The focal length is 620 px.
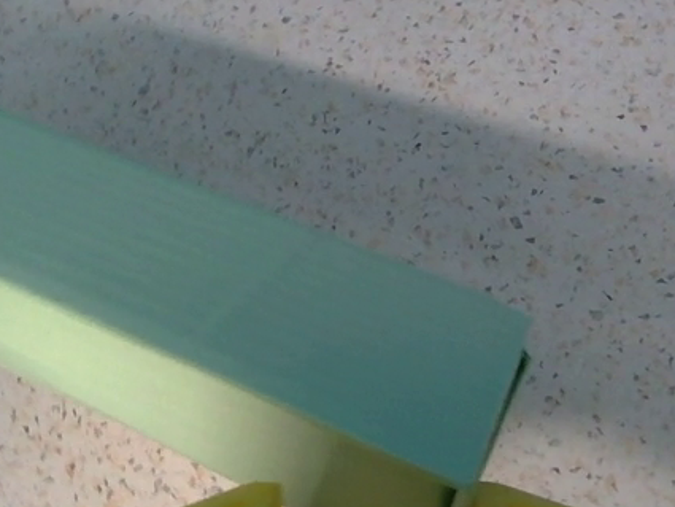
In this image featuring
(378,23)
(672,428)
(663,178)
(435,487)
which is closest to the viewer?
(435,487)

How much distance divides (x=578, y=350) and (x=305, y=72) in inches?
5.60

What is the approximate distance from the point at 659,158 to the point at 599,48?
4.7cm

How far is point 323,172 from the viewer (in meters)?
0.229

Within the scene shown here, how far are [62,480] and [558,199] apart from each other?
0.642ft

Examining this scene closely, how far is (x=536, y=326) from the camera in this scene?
0.199 m

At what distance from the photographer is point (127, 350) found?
0.107m

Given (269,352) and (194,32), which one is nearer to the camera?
(269,352)

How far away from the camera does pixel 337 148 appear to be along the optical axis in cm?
23.0

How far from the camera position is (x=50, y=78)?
0.263 metres

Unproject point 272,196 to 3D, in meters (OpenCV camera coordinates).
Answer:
(-0.024, -0.021, 0.230)

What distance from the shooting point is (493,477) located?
18.9cm

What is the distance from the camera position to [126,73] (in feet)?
0.844

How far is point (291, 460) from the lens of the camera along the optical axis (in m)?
0.103

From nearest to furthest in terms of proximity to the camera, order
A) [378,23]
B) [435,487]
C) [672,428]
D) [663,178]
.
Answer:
1. [435,487]
2. [672,428]
3. [663,178]
4. [378,23]

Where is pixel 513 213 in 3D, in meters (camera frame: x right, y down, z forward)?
(0.060, -0.013, 0.211)

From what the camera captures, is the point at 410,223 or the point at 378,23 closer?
the point at 410,223

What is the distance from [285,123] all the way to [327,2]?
5.4 centimetres

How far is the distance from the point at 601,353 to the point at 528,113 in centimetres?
8.8

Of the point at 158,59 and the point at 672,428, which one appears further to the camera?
the point at 158,59

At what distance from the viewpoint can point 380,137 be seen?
0.229 m

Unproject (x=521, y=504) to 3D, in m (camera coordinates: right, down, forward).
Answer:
(0.024, 0.033, 0.079)

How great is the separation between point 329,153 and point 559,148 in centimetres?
8.2
